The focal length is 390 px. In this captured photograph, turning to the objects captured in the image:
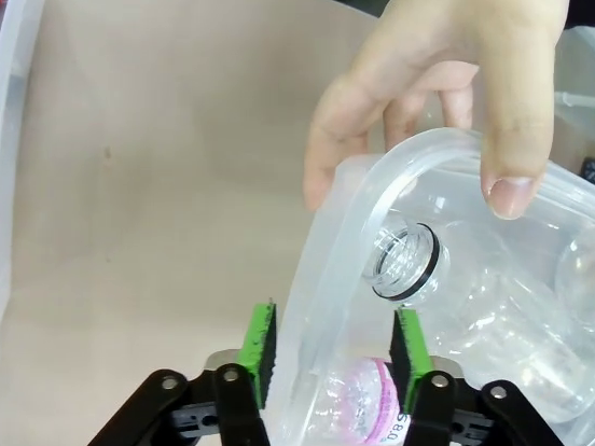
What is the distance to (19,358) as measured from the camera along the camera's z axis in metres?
0.308

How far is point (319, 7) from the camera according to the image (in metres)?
0.303

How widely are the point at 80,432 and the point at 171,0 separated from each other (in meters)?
0.445

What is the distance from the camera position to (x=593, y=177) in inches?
17.38

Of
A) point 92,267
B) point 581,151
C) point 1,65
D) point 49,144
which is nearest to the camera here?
point 1,65

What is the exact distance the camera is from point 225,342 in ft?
1.209

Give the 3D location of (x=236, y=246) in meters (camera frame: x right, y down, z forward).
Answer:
(-0.054, 0.020, 0.345)

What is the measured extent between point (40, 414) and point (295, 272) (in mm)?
330

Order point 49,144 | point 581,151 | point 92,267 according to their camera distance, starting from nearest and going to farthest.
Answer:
1. point 49,144
2. point 92,267
3. point 581,151

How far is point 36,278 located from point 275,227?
0.228m

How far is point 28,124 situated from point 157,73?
0.118 meters

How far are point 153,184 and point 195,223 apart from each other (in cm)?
4.9

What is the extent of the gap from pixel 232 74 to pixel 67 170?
6.21 inches

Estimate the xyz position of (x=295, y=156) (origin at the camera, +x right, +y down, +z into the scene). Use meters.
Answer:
(-0.002, -0.058, 0.337)

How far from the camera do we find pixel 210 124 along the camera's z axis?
0.309m

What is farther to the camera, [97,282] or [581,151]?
[581,151]

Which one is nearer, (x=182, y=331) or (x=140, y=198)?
(x=140, y=198)

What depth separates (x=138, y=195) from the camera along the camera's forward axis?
307mm

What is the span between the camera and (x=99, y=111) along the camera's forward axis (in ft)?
0.913

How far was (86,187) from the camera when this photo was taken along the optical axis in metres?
0.292

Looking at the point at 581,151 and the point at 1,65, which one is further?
the point at 581,151

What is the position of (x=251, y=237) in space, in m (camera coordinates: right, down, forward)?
(-0.041, 0.013, 0.347)

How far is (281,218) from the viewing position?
1.149ft
